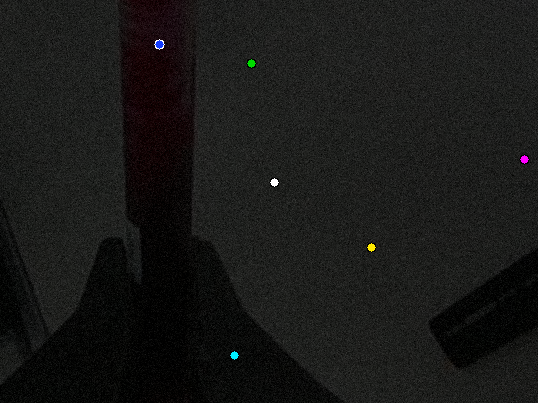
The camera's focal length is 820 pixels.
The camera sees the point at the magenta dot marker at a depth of 38.0 centimeters.
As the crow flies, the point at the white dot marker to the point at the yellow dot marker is 7.2 centimeters.
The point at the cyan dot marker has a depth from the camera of 9.4 centimeters.
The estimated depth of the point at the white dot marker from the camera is 44.1 centimeters.
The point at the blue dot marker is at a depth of 9.7 centimeters.
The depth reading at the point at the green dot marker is 49.5 centimeters.
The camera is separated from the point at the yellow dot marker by 39.5 centimeters.
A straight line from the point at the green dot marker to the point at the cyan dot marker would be 41.3 centimeters long.
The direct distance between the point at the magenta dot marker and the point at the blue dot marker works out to 31.0 centimeters.
